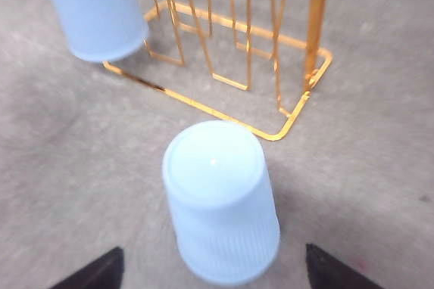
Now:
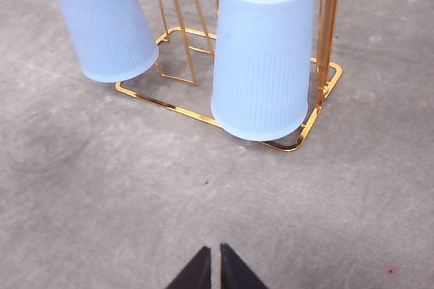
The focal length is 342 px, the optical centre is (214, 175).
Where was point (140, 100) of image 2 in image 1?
[128, 79]
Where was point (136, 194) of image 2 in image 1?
[121, 177]
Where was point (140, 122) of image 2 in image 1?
[127, 103]
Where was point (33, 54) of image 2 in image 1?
[19, 23]
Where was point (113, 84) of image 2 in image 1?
[100, 62]
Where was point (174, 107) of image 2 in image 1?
[162, 89]
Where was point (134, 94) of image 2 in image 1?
[122, 73]
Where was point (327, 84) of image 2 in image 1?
[316, 72]
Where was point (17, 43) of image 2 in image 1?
[2, 10]
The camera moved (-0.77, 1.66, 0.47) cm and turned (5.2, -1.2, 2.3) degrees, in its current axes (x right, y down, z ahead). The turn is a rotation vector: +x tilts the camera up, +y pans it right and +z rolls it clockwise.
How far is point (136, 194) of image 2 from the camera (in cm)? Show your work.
Match in image 1: (121, 177)
Lens distortion: small
Corrected for the turn = (121, 177) rotated by (-5.2, 1.2, -2.3) degrees = (129, 212)
Parallax in y = 212 − 194 = 18 px
Pixels from centre = 212 − 175 = 37 px
Depth = (focal length × move down − pixels from centre × move ahead) ÷ parallax = (342 × 1.66 − 37 × 0.47) ÷ 18 = (567.72 − 17.39) ÷ 18 = 550.33 ÷ 18 = 30.6 cm
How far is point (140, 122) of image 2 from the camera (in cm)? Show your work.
Match in image 1: (127, 103)
Lens distortion: small
Corrected for the turn = (127, 103) rotated by (-5.2, 1.2, -2.3) degrees = (134, 138)
Parallax in y = 138 − 122 = 16 px
Pixels from centre = 138 − 175 = -37 px
Depth = (focal length × move down − pixels from centre × move ahead) ÷ parallax = (342 × 1.66 − (-37) × 0.47) ÷ 16 = (567.72 − (-17.39)) ÷ 16 = 585.11 ÷ 16 = 36.6 cm
